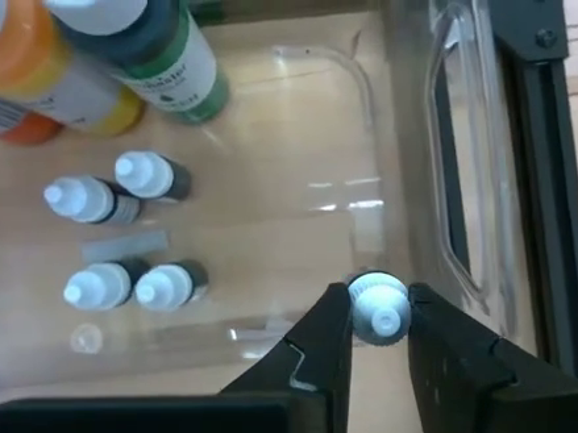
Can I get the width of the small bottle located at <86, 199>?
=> 0.7 in.
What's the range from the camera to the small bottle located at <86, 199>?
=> 6.3 in.
